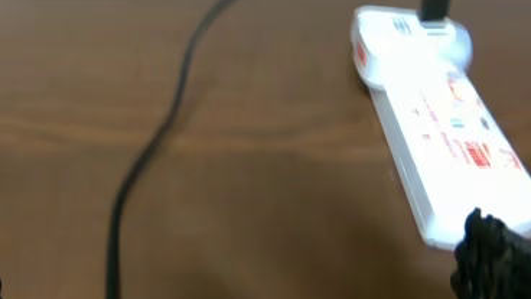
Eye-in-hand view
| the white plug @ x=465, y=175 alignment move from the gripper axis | right by 13.5cm, down by 6.9cm |
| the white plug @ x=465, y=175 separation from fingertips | 20.8cm |
